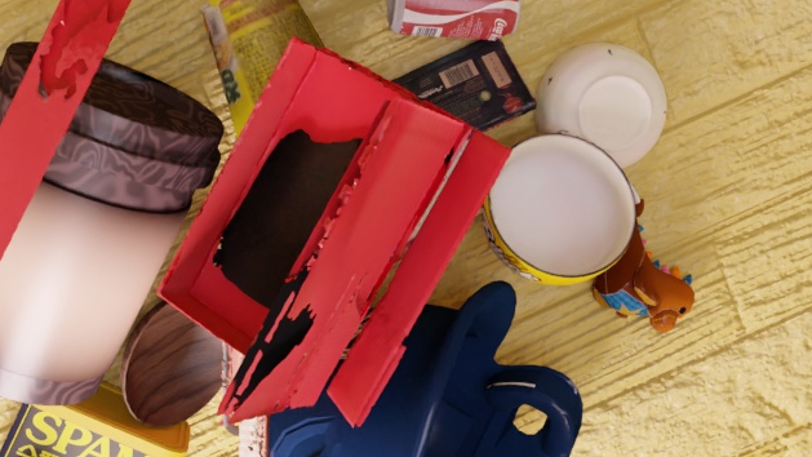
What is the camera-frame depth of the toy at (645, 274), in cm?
99.0
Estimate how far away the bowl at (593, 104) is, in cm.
94.7
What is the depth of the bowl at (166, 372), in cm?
93.8
